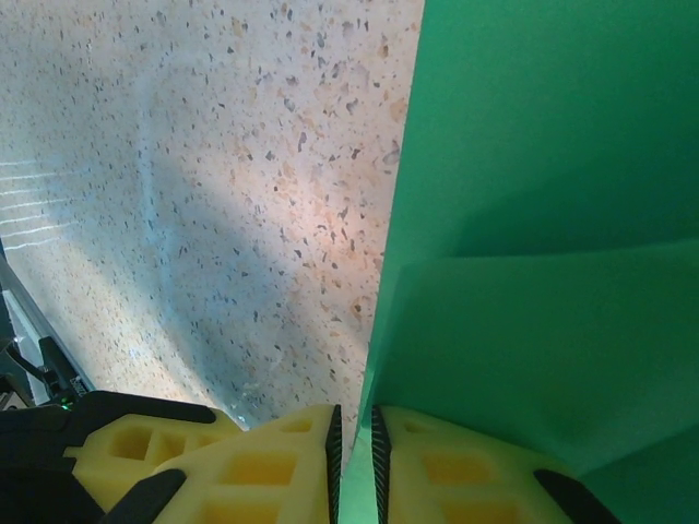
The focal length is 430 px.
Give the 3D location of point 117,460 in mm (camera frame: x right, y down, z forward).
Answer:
(-63, 52, 114)

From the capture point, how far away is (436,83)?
73 millimetres

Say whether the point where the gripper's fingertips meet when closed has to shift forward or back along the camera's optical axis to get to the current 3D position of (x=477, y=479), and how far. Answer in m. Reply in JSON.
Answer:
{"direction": "back", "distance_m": 0.026}

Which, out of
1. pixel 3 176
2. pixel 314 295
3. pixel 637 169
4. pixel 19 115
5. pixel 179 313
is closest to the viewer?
pixel 637 169

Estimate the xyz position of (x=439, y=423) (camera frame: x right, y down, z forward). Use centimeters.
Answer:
(1.6, 2.9, 7.8)

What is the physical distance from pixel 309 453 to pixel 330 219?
0.055 metres

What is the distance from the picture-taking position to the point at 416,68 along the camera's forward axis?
0.075 m

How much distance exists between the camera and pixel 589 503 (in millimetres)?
54

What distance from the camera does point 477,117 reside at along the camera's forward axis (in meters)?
0.069

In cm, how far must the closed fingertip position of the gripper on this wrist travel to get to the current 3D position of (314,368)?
3.5

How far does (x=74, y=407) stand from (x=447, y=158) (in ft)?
0.408

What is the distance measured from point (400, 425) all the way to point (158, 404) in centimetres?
8.8

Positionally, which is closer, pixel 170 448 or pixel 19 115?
pixel 170 448

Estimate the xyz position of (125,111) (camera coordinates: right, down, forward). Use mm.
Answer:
(-89, -61, 166)

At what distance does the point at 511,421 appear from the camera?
0.225 feet

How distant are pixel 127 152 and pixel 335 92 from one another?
0.123m

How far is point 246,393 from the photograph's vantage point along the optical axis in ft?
0.525

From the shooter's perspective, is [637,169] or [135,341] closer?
[637,169]

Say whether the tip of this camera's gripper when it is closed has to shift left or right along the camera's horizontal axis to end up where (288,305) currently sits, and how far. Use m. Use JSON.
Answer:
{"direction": "left", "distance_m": 0.020}

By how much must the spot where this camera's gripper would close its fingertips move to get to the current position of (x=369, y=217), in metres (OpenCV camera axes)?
(0.003, -0.045, 0.002)

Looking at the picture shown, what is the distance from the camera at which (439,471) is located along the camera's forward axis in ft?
0.225

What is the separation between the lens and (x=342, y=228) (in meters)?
0.102

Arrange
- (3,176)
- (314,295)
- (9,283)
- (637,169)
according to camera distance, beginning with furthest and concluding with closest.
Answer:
(9,283) → (3,176) → (314,295) → (637,169)

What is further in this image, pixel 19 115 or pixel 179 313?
pixel 19 115

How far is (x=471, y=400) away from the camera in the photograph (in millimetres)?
73

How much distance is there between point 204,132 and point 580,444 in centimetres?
12.5
